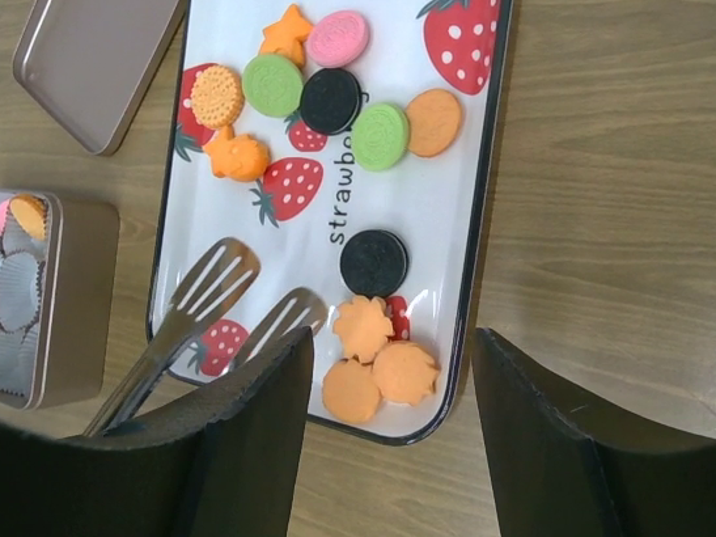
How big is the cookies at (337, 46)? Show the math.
True size ≈ 3.9 cm
Edges: (337, 12), (337, 67)
Apparent size = 67 - 12 = 55 px
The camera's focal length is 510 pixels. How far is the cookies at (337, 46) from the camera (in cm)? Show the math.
Depth = focal length * true size / apparent size = 510 * 3.9 / 55 = 36.2 cm
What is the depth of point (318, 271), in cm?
36.2
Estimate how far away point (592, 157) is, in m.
0.29
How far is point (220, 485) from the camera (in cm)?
7.9
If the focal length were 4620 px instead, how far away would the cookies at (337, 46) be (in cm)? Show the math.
Depth = focal length * true size / apparent size = 4620 * 3.9 / 55 = 327.6 cm
